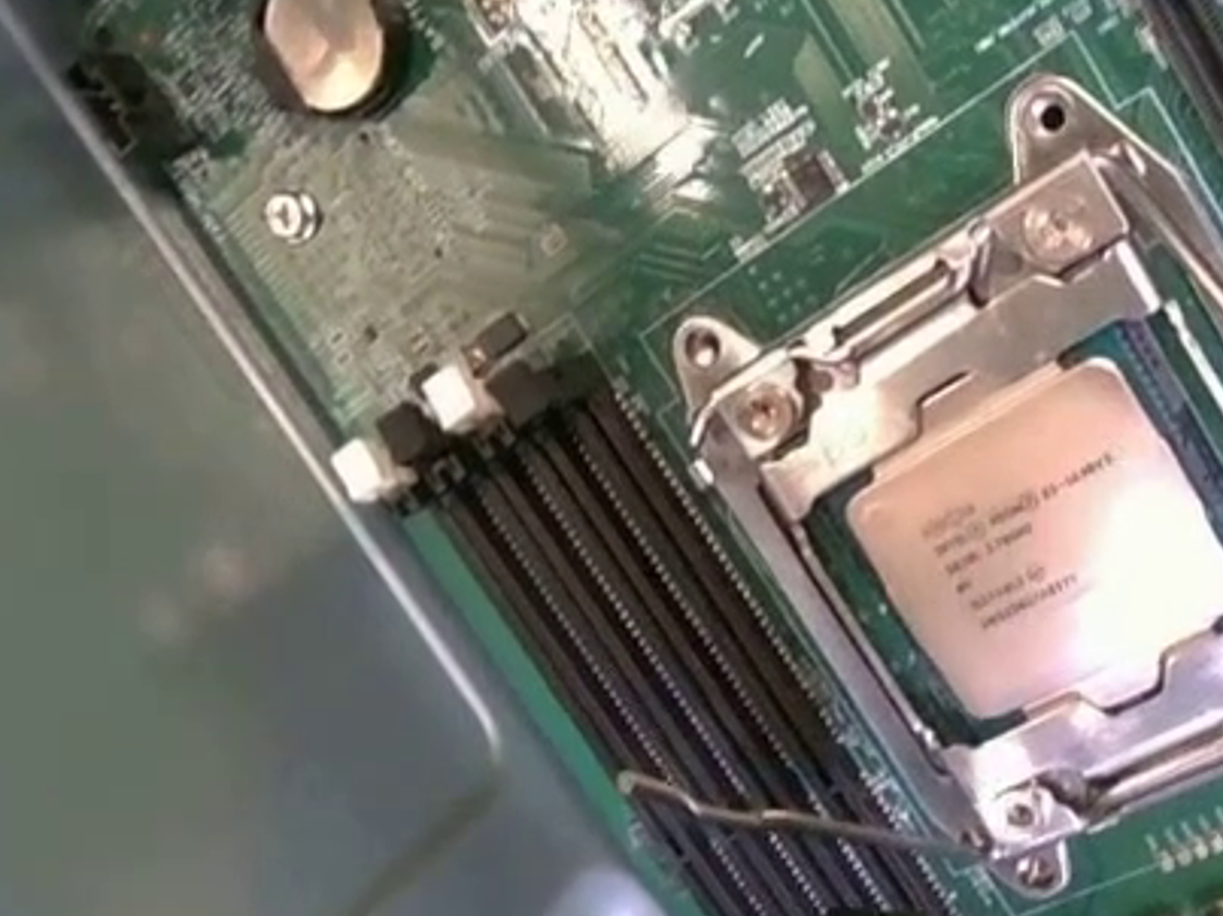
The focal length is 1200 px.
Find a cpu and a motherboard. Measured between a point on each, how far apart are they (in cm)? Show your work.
Cpu: at (1036, 559), depth ≈ 16.2 cm
Motherboard: at (575, 25), depth ≈ 16.4 cm
Difference in the image plane ≈ 9.7 cm
Depth difference = 16.4 - 16.2 = 0.2 cm
Total distance = √(difference in the image plane² + depth difference²) = √(9.7² + 0.2²) = 9.7 cm
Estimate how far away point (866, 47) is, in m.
0.15
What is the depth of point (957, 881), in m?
0.19
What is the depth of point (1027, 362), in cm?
15.4
